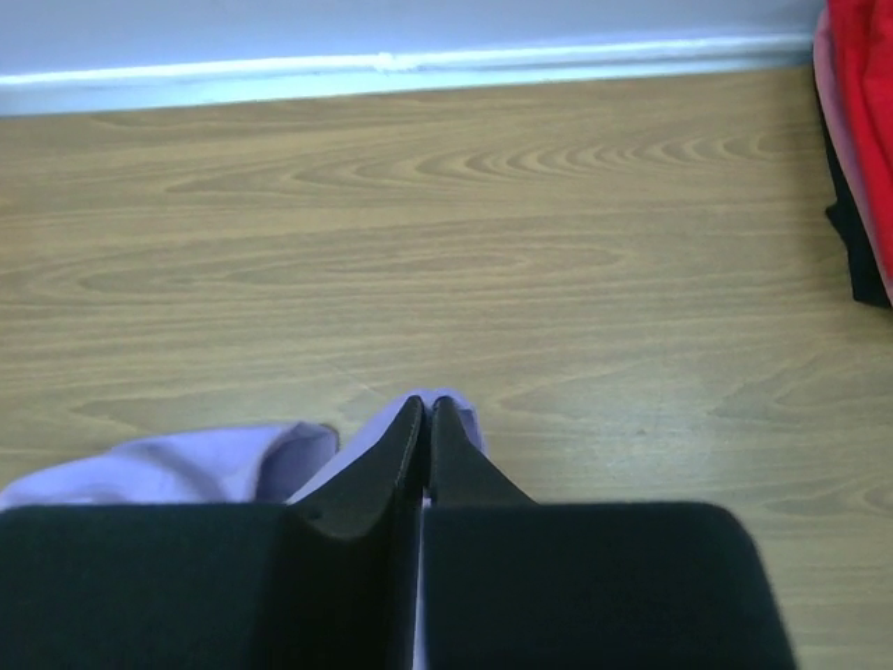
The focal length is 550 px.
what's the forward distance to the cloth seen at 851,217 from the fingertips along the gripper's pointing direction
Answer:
About 7.9 inches along the axis.
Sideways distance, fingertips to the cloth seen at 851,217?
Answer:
About 10.4 inches right.
